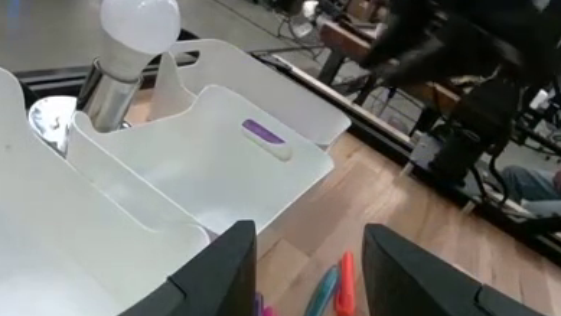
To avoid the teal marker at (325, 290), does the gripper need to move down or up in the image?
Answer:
up
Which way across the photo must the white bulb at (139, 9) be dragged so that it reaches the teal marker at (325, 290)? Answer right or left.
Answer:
right
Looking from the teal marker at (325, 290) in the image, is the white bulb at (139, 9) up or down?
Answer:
up
